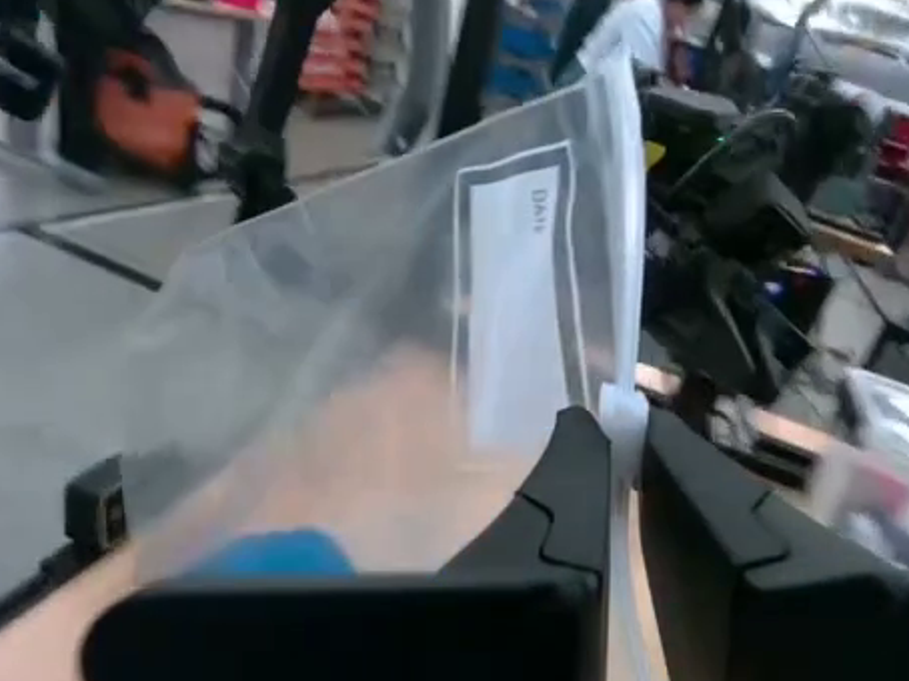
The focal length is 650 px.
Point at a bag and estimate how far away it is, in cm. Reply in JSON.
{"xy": [147, 105], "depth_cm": 290.2}
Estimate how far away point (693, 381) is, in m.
0.77
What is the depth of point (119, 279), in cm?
220.8
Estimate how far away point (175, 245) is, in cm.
255.5
